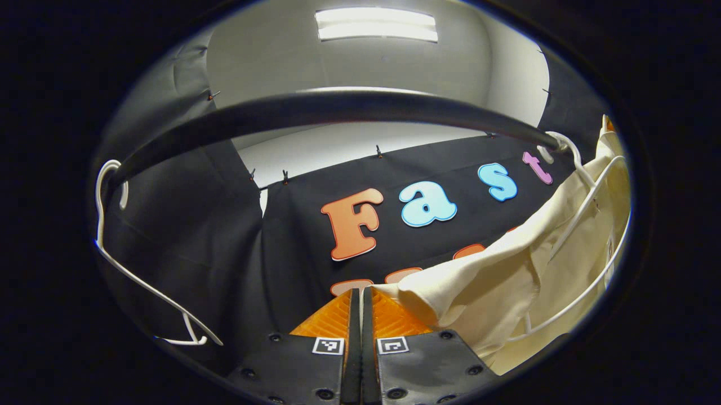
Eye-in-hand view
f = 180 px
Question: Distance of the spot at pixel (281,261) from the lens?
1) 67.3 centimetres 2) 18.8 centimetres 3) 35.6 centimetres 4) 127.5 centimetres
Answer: 1

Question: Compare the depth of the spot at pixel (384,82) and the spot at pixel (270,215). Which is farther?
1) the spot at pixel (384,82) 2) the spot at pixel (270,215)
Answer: 1

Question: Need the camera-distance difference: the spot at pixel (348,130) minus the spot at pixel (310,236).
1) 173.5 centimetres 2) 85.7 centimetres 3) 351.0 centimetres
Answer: 2

